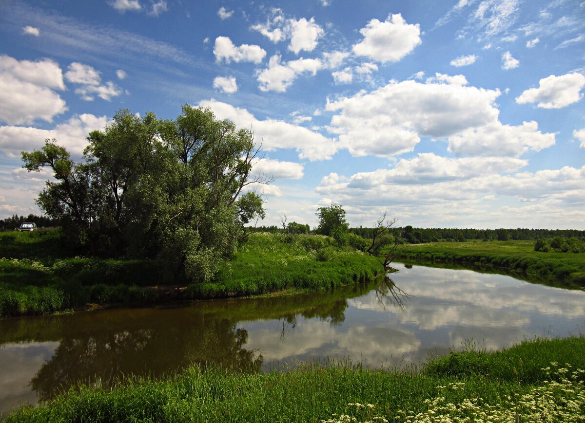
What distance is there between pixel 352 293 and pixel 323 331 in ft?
39.9

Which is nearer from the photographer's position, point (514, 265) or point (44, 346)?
point (44, 346)

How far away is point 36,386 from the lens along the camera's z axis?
33.7ft

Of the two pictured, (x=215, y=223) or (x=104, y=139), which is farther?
(x=104, y=139)

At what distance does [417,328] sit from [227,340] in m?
10.2

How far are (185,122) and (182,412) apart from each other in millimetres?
24280

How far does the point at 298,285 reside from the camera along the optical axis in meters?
27.3

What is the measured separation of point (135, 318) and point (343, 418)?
16352 mm

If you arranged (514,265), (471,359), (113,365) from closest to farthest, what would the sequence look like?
(471,359) < (113,365) < (514,265)

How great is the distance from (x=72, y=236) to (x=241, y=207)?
15.2m

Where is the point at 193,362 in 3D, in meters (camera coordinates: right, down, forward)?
(-3.88, 5.91, 12.23)

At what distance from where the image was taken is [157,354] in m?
13.2

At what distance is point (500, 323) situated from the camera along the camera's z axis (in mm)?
17750

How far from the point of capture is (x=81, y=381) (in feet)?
33.9

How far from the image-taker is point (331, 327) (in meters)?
17.7

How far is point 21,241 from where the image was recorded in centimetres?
2839

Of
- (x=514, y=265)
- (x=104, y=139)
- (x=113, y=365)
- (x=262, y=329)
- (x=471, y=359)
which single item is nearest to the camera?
(x=471, y=359)

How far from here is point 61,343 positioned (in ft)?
47.0

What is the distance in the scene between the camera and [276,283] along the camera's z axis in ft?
84.8

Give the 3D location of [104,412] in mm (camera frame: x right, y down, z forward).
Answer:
(-4264, 4557, 7098)

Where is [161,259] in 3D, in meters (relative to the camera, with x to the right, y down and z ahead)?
(-9.29, 3.41, 22.12)

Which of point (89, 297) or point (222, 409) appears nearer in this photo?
point (222, 409)

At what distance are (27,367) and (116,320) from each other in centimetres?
624
